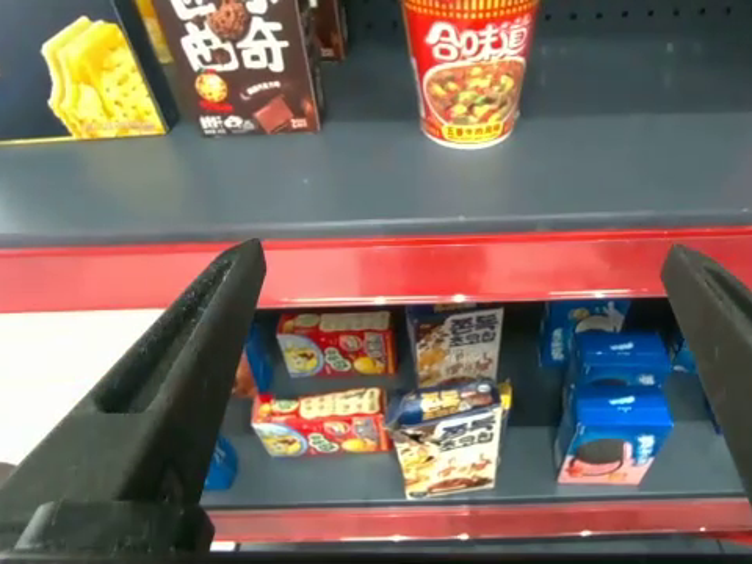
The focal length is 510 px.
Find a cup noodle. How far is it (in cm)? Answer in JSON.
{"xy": [467, 66], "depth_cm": 30.6}
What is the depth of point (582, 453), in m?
0.56
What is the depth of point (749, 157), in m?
0.34
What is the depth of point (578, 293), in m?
0.31
